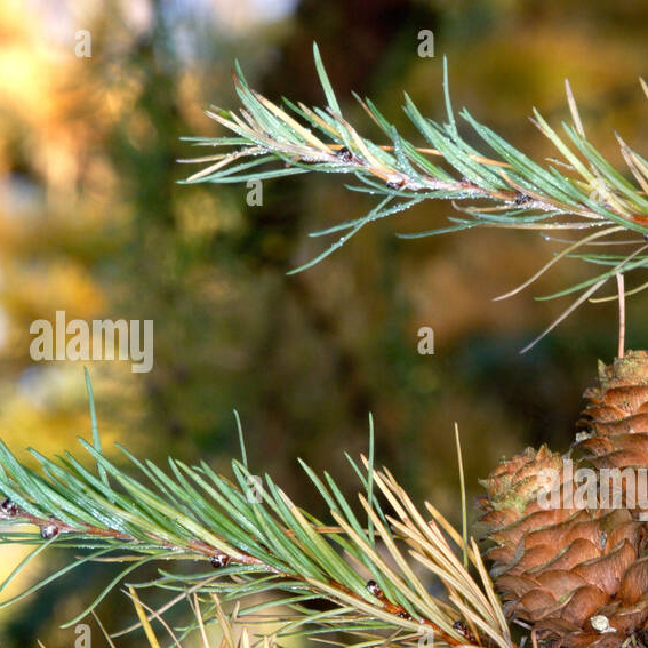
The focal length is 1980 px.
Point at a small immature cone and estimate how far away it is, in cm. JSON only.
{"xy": [567, 558], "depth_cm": 27.9}
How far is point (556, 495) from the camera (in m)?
0.278
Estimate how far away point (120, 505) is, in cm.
27.6
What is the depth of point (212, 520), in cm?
27.7
